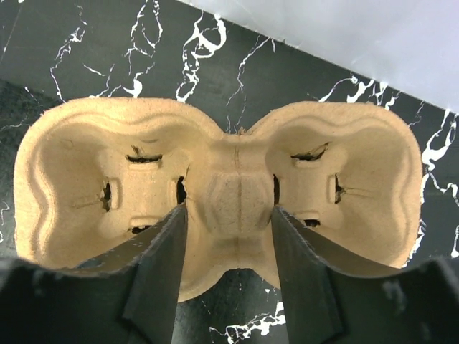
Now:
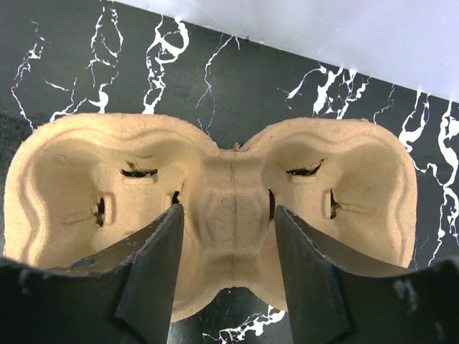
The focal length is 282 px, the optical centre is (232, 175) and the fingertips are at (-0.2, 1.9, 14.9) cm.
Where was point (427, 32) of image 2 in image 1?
out of view
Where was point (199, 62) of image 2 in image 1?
[234, 60]
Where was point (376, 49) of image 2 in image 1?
[411, 65]
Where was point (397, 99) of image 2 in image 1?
[425, 116]
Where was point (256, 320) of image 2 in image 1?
[263, 320]
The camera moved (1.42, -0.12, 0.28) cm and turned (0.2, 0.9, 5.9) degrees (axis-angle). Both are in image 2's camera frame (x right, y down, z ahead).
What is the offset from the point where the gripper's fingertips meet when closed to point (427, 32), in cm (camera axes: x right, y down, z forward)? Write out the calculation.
In image 1: out of view, so can't triangulate
Depth by eye ≈ 19.2 cm
Right of the camera ≈ 13.5 cm
Down from the camera ≈ -9.9 cm
Offset = (right, down, depth) - fingertips = (13.5, -9.9, 19.2) - (-0.2, 1.9, 14.9) = (13.7, -11.8, 4.3) cm
If I closed now, would that point be between the fingertips? no
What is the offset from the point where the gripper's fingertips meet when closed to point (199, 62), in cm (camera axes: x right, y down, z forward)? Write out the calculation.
In image 1: (234, 60)
Lens distortion: small
Corrected for the turn = (234, 60) rotated by (-0.2, -0.9, -5.9) degrees = (218, 62)
Disparity in x = 218 - 199 = 19 px
Pixels from centre = 218 - 232 = -14 px
Depth = (focal length * move right - pixels from centre * move ahead) / disparity = (282 * 1.42 - (-14) * 0.28) / 19 = (400.44 - (-3.92)) / 19 = 404.36 / 19 = 21.3 cm
Right of the camera = (x - centre x) * depth / focal length = (199 - 232) * 21.3 / 282 = -2.5 cm
Down from the camera = (y - centre y) * depth / focal length = (62 - 175) * 21.3 / 282 = -8.5 cm
Offset = (right, down, depth) - fingertips = (-2.5, -8.5, 21.3) - (-0.2, 1.9, 14.9) = (-2.3, -10.4, 6.4) cm
If I closed now, would that point be between the fingertips? no
